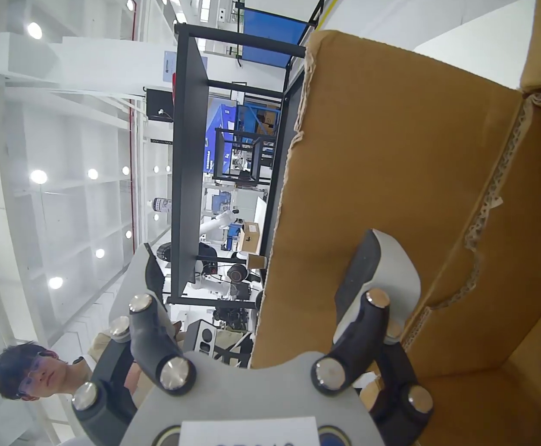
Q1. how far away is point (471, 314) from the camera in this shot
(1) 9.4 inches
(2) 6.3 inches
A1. 2

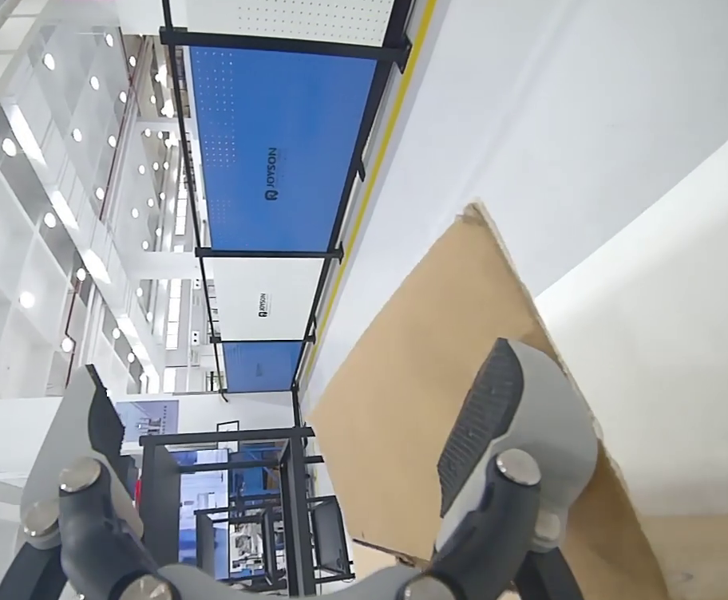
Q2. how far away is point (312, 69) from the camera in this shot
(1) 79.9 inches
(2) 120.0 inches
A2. 1

